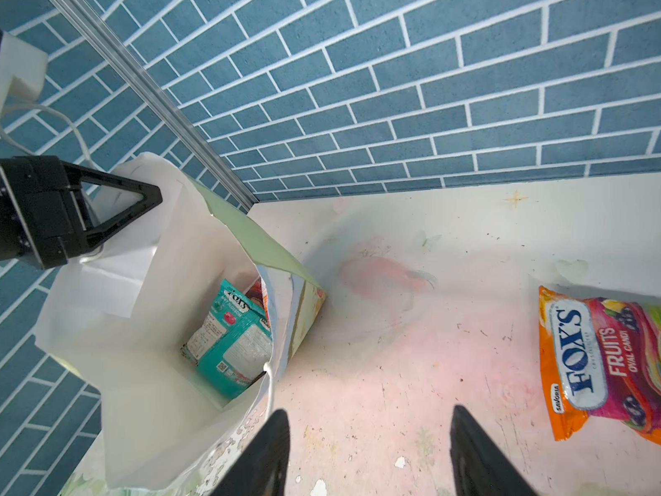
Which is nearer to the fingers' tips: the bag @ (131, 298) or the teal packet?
The bag
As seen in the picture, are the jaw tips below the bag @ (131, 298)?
Yes
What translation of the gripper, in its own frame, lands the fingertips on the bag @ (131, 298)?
Left: 8.7 inches; down: 2.5 inches; forward: 6.6 inches
